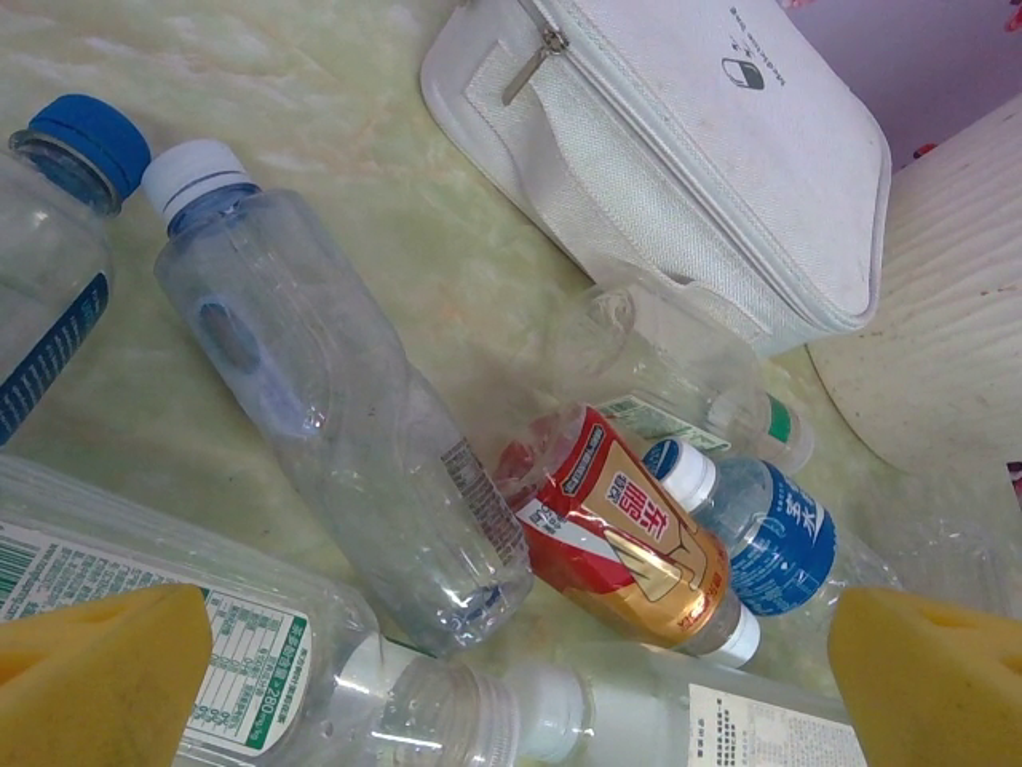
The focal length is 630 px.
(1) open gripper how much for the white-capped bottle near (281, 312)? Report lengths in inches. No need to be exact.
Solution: 2 in
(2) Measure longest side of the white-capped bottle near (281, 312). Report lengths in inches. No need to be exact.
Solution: 7 in
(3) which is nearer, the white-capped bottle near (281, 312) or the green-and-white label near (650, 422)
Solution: the white-capped bottle
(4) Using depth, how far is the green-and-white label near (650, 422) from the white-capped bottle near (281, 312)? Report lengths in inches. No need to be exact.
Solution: 6 in
